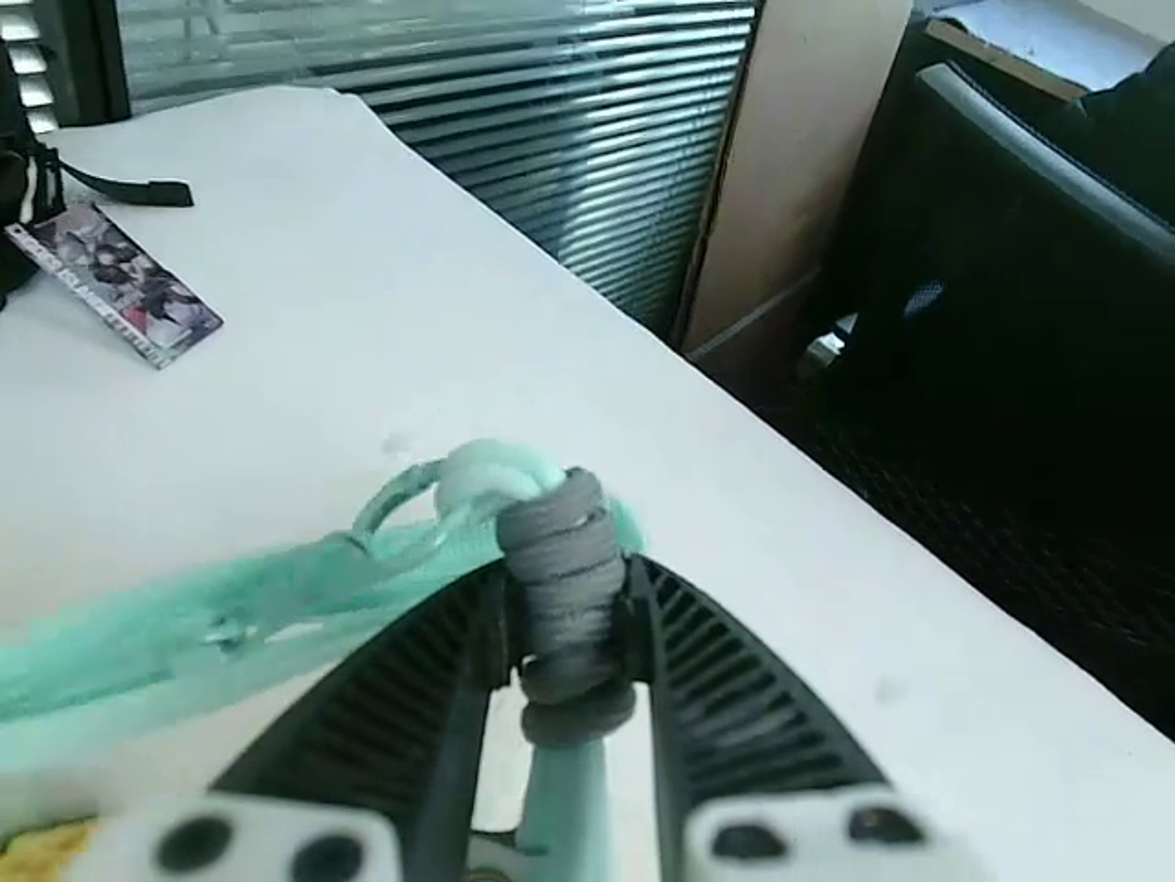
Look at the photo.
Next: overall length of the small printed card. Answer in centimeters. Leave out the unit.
11
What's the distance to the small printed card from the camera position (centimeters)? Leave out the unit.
46
